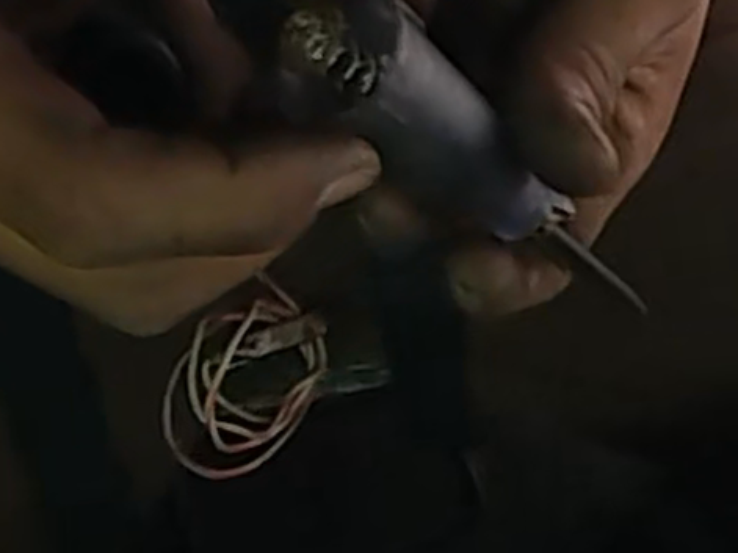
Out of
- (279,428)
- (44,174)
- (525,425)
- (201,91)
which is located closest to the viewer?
(44,174)

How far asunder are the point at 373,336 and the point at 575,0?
0.26 meters

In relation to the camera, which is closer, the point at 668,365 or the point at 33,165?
the point at 33,165

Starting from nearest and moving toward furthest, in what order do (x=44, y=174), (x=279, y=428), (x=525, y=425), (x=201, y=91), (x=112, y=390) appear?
(x=44, y=174)
(x=201, y=91)
(x=279, y=428)
(x=112, y=390)
(x=525, y=425)

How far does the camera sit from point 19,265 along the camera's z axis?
190 millimetres

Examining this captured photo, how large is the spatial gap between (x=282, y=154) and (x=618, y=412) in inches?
13.69

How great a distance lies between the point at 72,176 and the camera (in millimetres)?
166

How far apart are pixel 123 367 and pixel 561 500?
0.55 meters

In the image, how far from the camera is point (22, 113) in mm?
169

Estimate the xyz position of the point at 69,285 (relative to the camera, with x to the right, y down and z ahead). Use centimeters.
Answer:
(-5.0, 0.2, 18.9)

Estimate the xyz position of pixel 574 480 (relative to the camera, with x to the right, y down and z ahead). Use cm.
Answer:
(16.6, 16.5, 91.3)

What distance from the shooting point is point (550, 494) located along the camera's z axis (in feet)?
2.99

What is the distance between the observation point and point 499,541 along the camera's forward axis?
0.89 meters

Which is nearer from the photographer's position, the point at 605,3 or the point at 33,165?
the point at 33,165

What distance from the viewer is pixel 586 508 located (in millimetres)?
902

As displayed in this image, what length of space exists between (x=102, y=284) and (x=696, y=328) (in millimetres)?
332

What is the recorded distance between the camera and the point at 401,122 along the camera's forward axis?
19.9 cm

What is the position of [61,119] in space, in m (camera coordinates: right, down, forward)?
(-0.046, -0.023, 0.169)

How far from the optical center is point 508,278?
0.25 m

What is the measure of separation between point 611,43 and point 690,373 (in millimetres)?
276

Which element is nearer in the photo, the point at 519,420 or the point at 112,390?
the point at 112,390

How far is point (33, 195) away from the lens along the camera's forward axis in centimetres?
16.6
